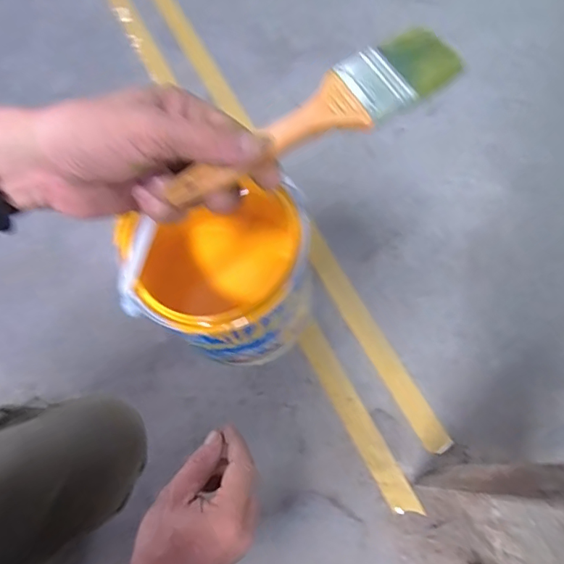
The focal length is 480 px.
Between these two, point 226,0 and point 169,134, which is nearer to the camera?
point 169,134

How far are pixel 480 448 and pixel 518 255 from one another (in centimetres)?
41.0

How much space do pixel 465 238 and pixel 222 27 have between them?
89.0 cm

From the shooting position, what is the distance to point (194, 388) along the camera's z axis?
871 mm

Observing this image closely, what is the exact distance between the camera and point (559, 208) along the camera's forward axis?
1044mm

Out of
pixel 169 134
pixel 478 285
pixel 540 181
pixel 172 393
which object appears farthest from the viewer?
pixel 540 181

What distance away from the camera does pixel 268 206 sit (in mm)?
536

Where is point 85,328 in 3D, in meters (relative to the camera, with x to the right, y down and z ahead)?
(-0.378, 0.090, 0.925)

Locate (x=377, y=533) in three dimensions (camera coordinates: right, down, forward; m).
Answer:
(0.156, 0.413, 0.787)

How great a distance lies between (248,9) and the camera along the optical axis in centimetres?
133.0

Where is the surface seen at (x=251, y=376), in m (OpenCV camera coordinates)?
(-0.055, 0.173, 0.879)

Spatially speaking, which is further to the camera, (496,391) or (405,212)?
(405,212)

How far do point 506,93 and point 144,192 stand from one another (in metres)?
1.137

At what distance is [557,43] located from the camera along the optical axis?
3.964 ft

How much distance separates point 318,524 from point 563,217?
80.4 centimetres

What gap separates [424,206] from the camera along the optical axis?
101.7cm

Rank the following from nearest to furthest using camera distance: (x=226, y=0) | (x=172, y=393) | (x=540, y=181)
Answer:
(x=172, y=393), (x=540, y=181), (x=226, y=0)

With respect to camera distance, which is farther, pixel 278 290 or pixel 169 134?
pixel 278 290

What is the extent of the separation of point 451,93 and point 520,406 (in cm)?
72.6

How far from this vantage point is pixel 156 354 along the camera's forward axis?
2.936 ft

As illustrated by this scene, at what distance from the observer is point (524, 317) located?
0.938 metres

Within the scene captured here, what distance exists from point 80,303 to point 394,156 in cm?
72.5

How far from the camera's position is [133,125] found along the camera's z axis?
24.2cm
